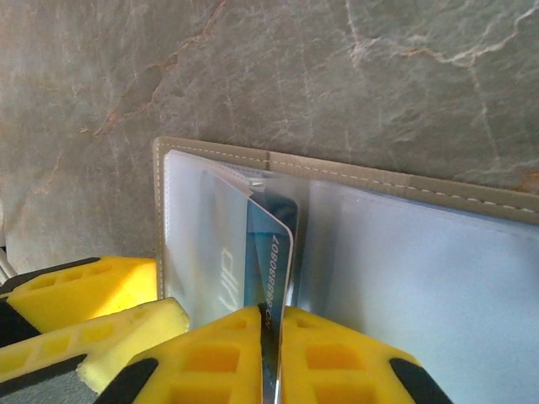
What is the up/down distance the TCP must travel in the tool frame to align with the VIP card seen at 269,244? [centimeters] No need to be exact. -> Up by 2 cm
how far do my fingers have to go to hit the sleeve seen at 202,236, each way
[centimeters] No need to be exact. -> Left by 3 cm, up by 1 cm, forward by 4 cm
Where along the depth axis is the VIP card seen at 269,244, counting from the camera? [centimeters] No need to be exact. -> 9 cm
